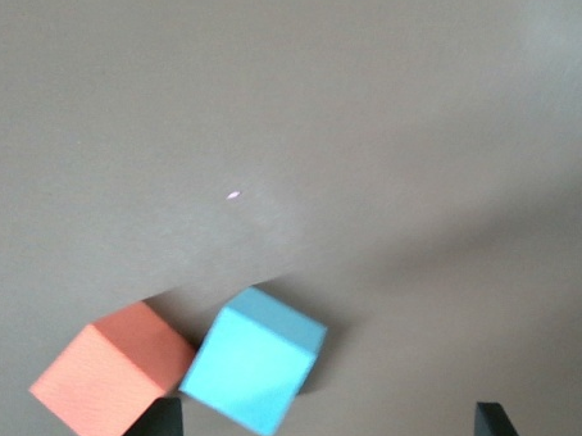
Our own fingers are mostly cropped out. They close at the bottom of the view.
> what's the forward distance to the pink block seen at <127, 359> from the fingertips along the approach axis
0.129 m
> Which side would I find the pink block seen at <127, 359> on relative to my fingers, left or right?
Left
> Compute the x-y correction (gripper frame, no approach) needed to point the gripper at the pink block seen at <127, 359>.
Left: 0.129 m; down: 0.020 m
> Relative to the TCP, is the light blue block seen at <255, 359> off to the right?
Nope
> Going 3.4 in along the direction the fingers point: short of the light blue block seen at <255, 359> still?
Yep
